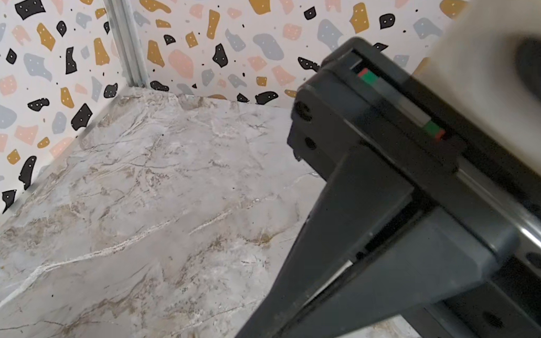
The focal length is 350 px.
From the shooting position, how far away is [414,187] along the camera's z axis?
10.7 cm

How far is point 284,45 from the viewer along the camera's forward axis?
65.9cm

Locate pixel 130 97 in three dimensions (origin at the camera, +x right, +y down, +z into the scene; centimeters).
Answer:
(-28.6, -13.5, 68.9)

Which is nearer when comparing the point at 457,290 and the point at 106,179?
the point at 457,290

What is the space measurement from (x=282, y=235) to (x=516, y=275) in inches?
13.52

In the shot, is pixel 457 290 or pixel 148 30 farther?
pixel 148 30

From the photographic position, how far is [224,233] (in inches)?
17.83

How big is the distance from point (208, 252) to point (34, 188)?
342mm

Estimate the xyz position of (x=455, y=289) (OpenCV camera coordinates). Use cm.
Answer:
(4.5, 2.9, 9.8)

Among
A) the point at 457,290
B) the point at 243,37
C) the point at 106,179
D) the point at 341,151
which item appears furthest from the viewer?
the point at 243,37

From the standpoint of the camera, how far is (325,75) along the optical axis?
4.71 inches

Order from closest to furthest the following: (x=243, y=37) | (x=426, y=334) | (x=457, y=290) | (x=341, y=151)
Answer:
(x=457, y=290) → (x=341, y=151) → (x=426, y=334) → (x=243, y=37)

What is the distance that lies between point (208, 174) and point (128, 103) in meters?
0.270

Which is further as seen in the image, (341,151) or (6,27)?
(6,27)

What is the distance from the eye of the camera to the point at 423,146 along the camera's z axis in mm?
111

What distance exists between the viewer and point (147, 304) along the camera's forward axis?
376mm

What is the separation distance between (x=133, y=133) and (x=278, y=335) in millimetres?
571

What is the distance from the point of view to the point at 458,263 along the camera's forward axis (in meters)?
0.099

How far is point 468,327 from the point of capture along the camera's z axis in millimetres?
136

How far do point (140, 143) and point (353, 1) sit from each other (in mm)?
393

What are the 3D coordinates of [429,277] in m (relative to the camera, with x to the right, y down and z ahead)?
(0.040, 0.027, 0.099)

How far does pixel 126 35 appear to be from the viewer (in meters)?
0.703

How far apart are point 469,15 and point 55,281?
47.1 centimetres
